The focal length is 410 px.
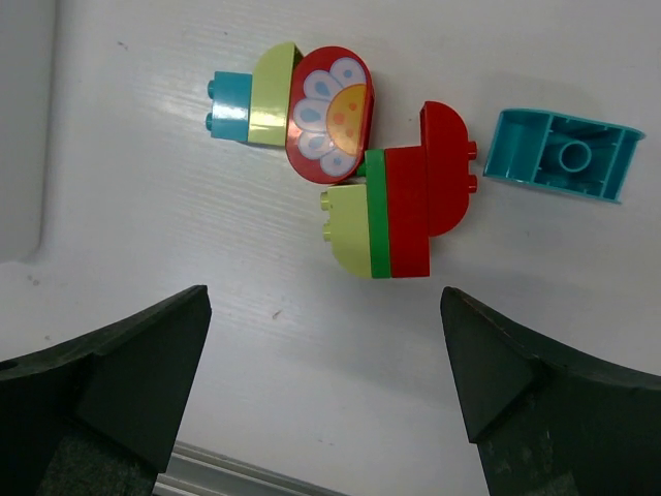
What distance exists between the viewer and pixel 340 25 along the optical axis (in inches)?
8.36

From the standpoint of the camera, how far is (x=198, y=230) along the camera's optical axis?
24.3 centimetres

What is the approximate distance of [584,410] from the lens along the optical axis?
6.2 centimetres

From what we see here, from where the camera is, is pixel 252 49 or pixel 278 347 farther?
pixel 278 347

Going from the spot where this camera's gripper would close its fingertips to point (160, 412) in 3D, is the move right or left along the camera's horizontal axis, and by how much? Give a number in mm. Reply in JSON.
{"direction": "left", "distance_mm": 43}

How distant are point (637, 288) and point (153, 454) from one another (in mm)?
241

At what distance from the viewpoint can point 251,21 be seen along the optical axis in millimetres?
217

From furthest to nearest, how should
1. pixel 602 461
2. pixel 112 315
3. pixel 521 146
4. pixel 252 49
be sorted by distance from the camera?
1. pixel 112 315
2. pixel 252 49
3. pixel 521 146
4. pixel 602 461

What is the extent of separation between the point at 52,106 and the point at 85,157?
0.034 metres

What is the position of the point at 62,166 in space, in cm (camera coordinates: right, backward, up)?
(-17.0, -24.6, 4.8)

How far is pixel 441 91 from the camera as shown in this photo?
212 mm

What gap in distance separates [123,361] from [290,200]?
15.2cm

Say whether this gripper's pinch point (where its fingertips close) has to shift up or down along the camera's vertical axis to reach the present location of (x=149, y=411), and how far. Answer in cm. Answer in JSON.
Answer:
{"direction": "down", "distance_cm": 2.4}

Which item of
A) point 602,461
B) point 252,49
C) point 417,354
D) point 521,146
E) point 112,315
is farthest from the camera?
point 112,315

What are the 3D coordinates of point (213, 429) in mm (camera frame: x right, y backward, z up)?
(-84, -268, -123)

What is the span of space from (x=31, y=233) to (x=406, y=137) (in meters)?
0.233

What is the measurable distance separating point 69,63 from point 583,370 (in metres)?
0.288

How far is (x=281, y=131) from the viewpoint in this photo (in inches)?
7.67

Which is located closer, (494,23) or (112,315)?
(494,23)

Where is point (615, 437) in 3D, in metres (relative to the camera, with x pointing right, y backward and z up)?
(0.038, -0.056, -0.027)

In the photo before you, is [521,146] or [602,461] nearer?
[602,461]

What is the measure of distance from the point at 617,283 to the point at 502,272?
0.061m

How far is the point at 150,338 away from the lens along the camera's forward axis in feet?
0.341

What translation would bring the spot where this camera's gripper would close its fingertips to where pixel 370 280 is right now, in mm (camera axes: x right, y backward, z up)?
(24, -87, -2)

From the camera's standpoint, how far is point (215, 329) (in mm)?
254

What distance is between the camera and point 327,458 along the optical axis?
262mm

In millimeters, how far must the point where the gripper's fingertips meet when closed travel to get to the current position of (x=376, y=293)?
92
